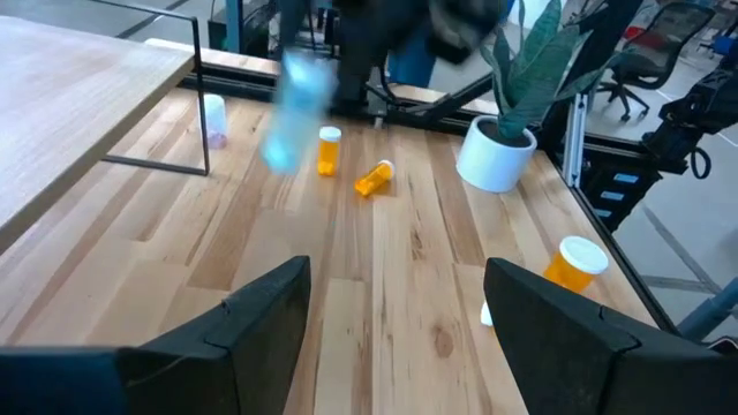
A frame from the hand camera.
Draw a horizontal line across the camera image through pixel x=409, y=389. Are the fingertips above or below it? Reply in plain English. In the camera image, the fingertips are above pixel x=409, y=389.
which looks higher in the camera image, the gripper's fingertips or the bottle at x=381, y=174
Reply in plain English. The bottle at x=381, y=174 is higher in the camera image.
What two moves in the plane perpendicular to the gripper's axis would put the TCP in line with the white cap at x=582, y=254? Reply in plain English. Aligning the claw with the white cap at x=582, y=254 in the gripper's own frame takes 8.0 in right and 4.5 in down.
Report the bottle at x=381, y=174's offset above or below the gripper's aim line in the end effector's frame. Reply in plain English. For the arm to point straight at the bottle at x=381, y=174, its up/down shift in the gripper frame is 2.7 in down.
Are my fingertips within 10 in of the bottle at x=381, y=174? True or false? false
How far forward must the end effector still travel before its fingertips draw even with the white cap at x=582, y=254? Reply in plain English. The approach depth from the fingertips to the white cap at x=582, y=254 is about 9.5 in.
